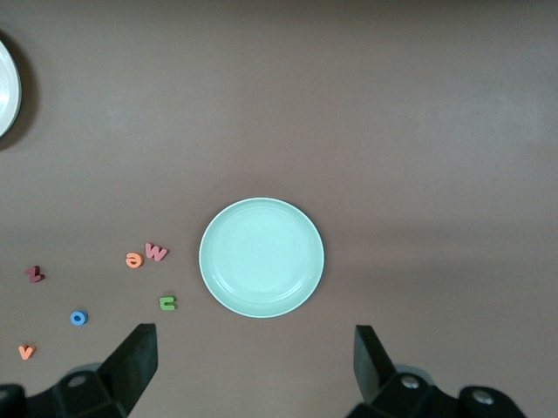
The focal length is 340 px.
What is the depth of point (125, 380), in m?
0.119
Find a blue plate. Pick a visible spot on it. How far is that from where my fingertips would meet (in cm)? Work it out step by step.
Where the fingertips would meet: at (258, 333), depth ≈ 16.4 cm
Blue plate: at (262, 247), depth ≈ 55.7 cm
Ahead = object depth − fingertip depth = 55.7 − 16.4 = 39.3 cm
Right of the fingertips ≈ -1.9 cm
Down from the fingertips ≈ 0.2 cm
Total distance = √(ahead² + right² + down²) = √(39.3² + (-1.9)² + 0.2²) = 39.3 cm
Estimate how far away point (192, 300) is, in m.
0.576
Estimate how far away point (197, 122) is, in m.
0.533
